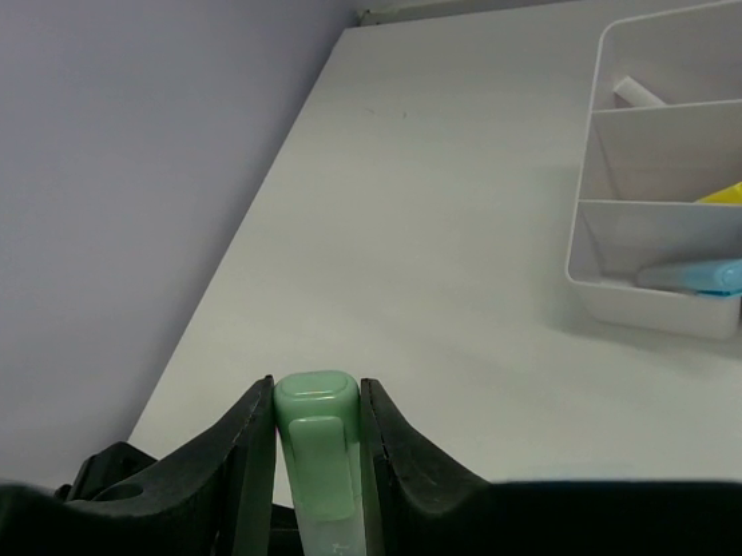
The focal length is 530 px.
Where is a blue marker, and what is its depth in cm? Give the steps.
Position in the image: (731, 277)
Edge pixels: (699, 262), (701, 294)
Span in the image = √((701 − 699)² + (294 − 262)²) = 32 px
Physical span ≈ 1.7 cm
Distance = focal length × physical span / span in the image = 530 × 1.7 / 32 = 28.2 cm
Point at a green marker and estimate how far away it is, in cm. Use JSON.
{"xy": [316, 401], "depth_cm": 13.4}
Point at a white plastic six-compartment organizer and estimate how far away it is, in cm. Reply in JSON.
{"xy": [675, 123], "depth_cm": 30.7}
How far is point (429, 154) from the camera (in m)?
0.545
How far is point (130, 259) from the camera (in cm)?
63.2
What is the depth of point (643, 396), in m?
0.354
